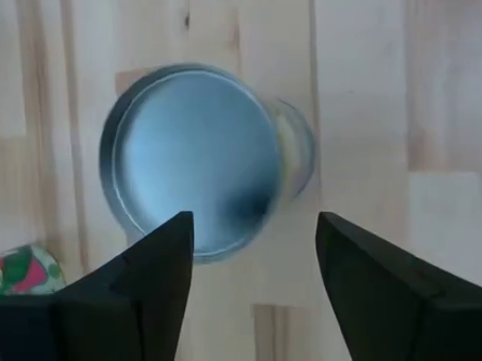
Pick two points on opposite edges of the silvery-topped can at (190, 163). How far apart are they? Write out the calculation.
True span ≈ 6.8 cm
Edges: (106, 121), (278, 207)
Span in pixels = √((278 − 106)² + (207 − 121)²) = 192 px
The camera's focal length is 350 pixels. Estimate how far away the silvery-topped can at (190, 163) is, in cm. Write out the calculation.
Depth = focal length × true span / span in pixels = 350 × 6.8 / 192 = 12.4 cm
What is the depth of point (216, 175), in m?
0.116
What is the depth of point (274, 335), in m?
0.215
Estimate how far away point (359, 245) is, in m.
0.078
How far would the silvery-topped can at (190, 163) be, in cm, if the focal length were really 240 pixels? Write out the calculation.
Depth = focal length × true span / span in pixels = 240 × 6.8 / 192 = 8.5 cm
